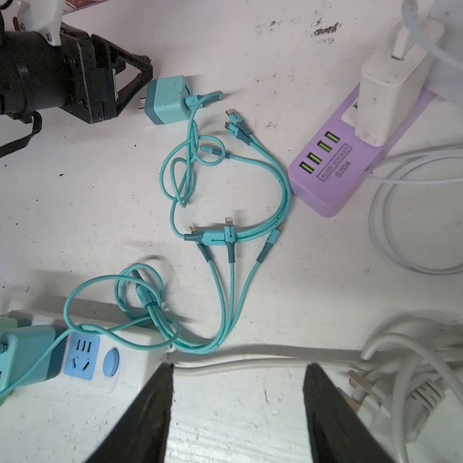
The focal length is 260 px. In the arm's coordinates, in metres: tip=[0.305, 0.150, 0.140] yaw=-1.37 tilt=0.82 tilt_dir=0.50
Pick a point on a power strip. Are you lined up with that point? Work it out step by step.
Power strip: pixel (131, 332)
Going straight down, the gripper lands at: (283, 341)
Offset right in the picture ≈ -0.128 m
Offset up in the picture ≈ 0.006 m
Picture right, in the arm's axes = (cos(yaw), sin(yaw)) = (cos(-1.37), sin(-1.37)) = (0.199, -0.980)
Picture up, in the arm's axes = (-sin(yaw), cos(yaw)) = (0.980, 0.199)
Move = offset right · picture right + offset up · picture up = -0.128 · (0.199, -0.980) + 0.006 · (0.980, 0.199) = (-0.020, 0.127) m
Goal = tip + move = (0.305, 0.150) + (-0.020, 0.127) = (0.285, 0.277) m
Distance to move = √((-0.020)² + 0.127²) = 0.129 m
Lined up (within 0.02 m)? 0.129 ≥ 0.02, so no
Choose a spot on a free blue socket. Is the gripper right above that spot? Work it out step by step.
Free blue socket: pixel (83, 357)
Going straight down, the gripper lands at: (283, 341)
Offset right in the picture ≈ -0.173 m
Offset up in the picture ≈ -0.014 m
Picture right, in the arm's axes = (cos(yaw), sin(yaw)) = (cos(-1.37), sin(-1.37)) = (0.199, -0.980)
Picture up, in the arm's axes = (-sin(yaw), cos(yaw)) = (0.980, 0.199)
Move = offset right · picture right + offset up · picture up = -0.173 · (0.199, -0.980) + (-0.014) · (0.980, 0.199) = (-0.048, 0.167) m
Goal = tip + move = (0.305, 0.150) + (-0.048, 0.167) = (0.257, 0.317) m
Distance to move = √((-0.048)² + 0.167²) = 0.174 m
Lined up (within 0.02 m)? 0.174 ≥ 0.02, so no
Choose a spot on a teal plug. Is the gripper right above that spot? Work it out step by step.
Teal plug: pixel (168, 101)
Going straight down, the gripper lands at: (283, 341)
Offset right in the picture ≈ -0.108 m
Offset up in the picture ≈ 0.226 m
Picture right, in the arm's axes = (cos(yaw), sin(yaw)) = (cos(-1.37), sin(-1.37)) = (0.199, -0.980)
Picture up, in the arm's axes = (-sin(yaw), cos(yaw)) = (0.980, 0.199)
Move = offset right · picture right + offset up · picture up = -0.108 · (0.199, -0.980) + 0.226 · (0.980, 0.199) = (0.200, 0.151) m
Goal = tip + move = (0.305, 0.150) + (0.200, 0.151) = (0.505, 0.301) m
Distance to move = √(0.200² + 0.151²) = 0.251 m
Lined up (within 0.02 m)? 0.251 ≥ 0.02, so no
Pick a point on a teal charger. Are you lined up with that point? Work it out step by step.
Teal charger: pixel (27, 357)
Going straight down, the gripper lands at: (283, 341)
Offset right in the picture ≈ -0.196 m
Offset up in the picture ≈ -0.011 m
Picture right, in the arm's axes = (cos(yaw), sin(yaw)) = (cos(-1.37), sin(-1.37)) = (0.199, -0.980)
Picture up, in the arm's axes = (-sin(yaw), cos(yaw)) = (0.980, 0.199)
Move = offset right · picture right + offset up · picture up = -0.196 · (0.199, -0.980) + (-0.011) · (0.980, 0.199) = (-0.050, 0.190) m
Goal = tip + move = (0.305, 0.150) + (-0.050, 0.190) = (0.255, 0.340) m
Distance to move = √((-0.050)² + 0.190²) = 0.196 m
Lined up (within 0.02 m)? 0.196 ≥ 0.02, so no
